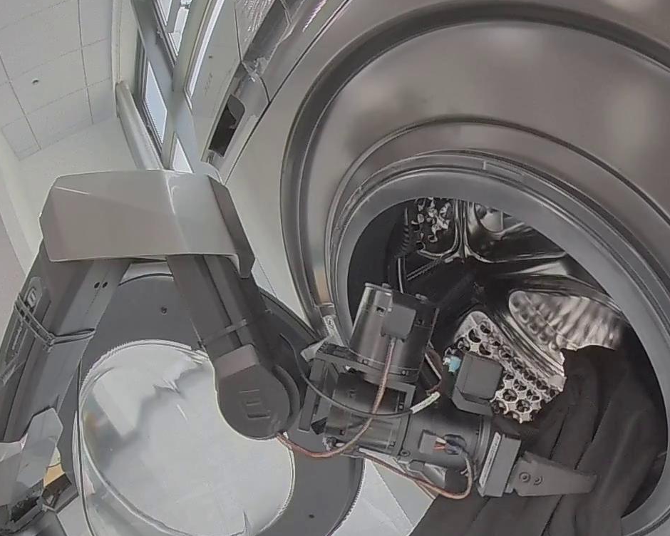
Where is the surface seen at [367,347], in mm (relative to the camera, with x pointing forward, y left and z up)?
(226, -19, -48)

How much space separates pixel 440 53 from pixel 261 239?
1.041ft

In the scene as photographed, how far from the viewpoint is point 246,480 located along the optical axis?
1.402 feet

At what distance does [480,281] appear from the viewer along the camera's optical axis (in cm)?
56.3

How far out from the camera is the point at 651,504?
132mm

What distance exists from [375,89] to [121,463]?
20.68 inches

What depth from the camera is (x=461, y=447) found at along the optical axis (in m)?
0.205

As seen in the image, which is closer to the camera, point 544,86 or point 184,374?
point 544,86

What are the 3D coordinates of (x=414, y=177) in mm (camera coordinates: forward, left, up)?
(210, -42, 51)

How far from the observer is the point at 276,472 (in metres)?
0.418

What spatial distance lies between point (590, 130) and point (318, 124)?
0.604ft

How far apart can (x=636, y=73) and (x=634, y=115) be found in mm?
15

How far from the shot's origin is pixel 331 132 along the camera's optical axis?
257 mm

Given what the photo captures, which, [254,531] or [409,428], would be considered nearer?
[409,428]

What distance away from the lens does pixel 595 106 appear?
11.3 centimetres

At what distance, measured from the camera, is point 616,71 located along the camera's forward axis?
0.330 ft

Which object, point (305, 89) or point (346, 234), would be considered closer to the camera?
point (305, 89)

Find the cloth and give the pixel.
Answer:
(553, 522)

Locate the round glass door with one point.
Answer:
(174, 453)
